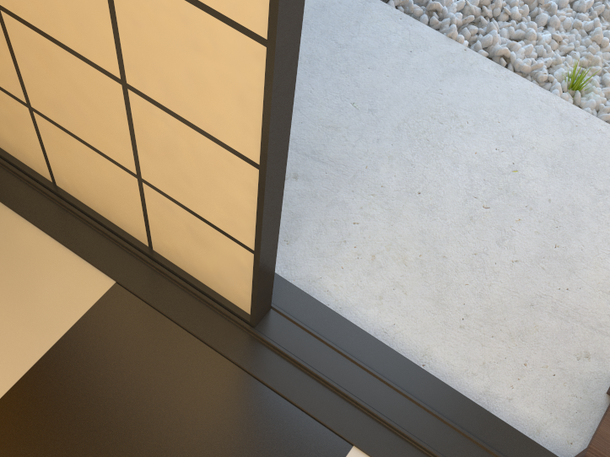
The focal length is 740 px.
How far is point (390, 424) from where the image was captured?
157 centimetres

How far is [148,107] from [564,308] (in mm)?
1215

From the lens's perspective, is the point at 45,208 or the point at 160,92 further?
the point at 45,208

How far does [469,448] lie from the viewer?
5.10 ft

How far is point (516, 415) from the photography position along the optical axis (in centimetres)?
177

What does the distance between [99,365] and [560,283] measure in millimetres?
1212

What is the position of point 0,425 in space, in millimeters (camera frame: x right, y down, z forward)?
(-631, 406, 1508)

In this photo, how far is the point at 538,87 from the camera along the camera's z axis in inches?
94.9

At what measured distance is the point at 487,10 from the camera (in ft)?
8.52

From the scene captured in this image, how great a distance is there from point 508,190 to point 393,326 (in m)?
0.58

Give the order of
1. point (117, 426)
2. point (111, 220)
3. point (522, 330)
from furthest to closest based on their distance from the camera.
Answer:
point (522, 330)
point (111, 220)
point (117, 426)

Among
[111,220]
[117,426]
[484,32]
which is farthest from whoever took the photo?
[484,32]

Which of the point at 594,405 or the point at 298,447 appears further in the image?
the point at 594,405

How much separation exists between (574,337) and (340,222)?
69cm

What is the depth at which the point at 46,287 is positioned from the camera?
1699mm

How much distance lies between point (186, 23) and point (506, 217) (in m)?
1.27

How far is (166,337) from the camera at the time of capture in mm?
1655

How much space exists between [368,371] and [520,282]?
1.93 feet

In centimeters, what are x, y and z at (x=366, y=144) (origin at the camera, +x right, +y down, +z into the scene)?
(18, -24, 221)

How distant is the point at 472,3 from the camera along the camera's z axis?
103 inches

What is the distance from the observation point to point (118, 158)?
1.53m

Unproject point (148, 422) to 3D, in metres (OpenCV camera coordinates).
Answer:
(-0.33, 0.41, 1.54)

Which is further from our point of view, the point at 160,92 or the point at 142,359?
the point at 142,359
